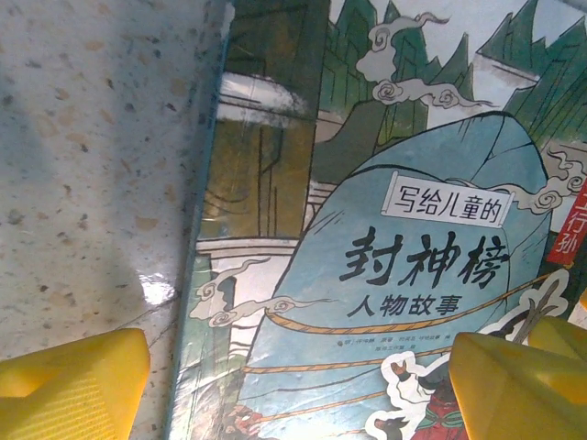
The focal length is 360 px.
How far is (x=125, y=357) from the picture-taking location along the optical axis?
8.3 cm

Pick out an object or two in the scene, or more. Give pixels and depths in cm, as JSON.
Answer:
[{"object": "book", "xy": [385, 238], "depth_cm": 11.7}]

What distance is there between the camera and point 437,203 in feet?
0.390

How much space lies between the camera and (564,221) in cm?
14.1

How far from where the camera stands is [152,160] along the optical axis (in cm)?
8.7

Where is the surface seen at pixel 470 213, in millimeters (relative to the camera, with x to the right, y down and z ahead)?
(63, -2, 125)

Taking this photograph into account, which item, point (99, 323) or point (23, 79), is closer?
point (23, 79)

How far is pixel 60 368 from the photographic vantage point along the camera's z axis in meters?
0.071

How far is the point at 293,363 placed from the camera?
0.123m

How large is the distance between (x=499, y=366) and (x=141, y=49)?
0.331 ft

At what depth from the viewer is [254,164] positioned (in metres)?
0.091

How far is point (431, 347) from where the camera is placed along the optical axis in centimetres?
14.7

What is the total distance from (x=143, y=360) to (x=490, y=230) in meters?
0.123

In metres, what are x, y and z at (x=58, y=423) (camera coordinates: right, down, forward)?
(-0.041, 0.035, 0.061)

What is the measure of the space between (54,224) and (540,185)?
157 mm

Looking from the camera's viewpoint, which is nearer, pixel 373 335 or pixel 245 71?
pixel 245 71

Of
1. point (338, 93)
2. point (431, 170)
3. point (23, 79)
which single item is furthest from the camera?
point (431, 170)

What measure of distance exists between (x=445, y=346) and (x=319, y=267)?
7.7 cm
